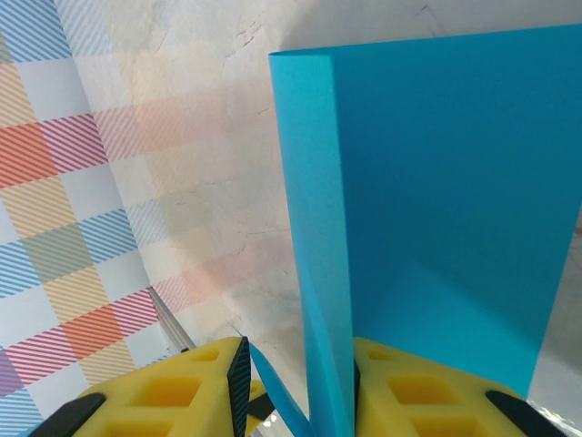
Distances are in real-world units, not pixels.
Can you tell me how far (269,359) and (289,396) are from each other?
0.069m

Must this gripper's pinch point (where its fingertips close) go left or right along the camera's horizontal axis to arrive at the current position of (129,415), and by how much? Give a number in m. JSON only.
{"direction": "left", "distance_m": 0.027}

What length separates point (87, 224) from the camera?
24.98 inches

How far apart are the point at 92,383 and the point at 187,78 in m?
0.720

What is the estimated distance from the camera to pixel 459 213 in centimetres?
8.3

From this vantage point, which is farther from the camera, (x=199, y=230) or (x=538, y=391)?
(x=199, y=230)

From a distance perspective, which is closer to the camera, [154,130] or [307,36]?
[307,36]

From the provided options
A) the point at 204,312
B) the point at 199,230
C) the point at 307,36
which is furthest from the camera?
the point at 204,312

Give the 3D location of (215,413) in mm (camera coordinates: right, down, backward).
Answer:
(-12, 33, -60)

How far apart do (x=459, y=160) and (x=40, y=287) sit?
0.721m

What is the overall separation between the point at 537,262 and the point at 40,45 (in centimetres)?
69.4

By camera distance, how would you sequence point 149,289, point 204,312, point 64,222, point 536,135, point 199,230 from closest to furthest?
point 536,135, point 199,230, point 204,312, point 64,222, point 149,289

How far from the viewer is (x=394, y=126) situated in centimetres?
8.0

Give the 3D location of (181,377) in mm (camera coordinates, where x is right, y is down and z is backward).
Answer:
(-21, 31, -70)

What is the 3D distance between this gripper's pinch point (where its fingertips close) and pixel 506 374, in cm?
5.7

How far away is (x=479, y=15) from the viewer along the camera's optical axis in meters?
0.072

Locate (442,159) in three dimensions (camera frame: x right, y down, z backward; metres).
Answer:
(0.035, -0.013, -0.079)

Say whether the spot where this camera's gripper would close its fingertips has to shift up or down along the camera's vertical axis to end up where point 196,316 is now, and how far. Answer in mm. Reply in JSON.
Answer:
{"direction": "down", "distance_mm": 76}

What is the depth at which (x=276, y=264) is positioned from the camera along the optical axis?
19.0cm

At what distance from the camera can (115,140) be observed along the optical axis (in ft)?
1.539

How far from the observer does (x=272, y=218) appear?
0.177 meters

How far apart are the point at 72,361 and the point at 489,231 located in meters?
0.788

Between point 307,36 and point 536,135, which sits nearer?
point 536,135

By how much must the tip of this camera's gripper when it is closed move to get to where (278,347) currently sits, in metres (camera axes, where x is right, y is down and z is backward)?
(-0.007, 0.047, -0.137)

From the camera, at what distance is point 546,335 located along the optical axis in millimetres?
83

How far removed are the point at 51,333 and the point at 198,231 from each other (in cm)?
53.4

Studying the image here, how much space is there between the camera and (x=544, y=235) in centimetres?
7.5
